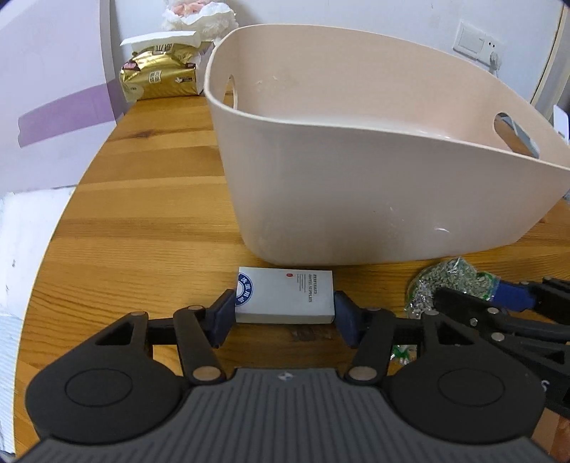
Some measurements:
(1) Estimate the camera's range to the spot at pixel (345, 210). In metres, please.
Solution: 0.116 metres
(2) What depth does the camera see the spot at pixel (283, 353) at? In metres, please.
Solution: 0.147 metres
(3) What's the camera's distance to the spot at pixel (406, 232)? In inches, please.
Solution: 5.3 inches
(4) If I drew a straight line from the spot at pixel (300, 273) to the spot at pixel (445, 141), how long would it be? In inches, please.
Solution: 4.3 inches
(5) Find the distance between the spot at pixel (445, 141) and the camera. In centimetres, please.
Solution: 8.0 centimetres
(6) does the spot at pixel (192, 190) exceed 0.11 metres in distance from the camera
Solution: yes
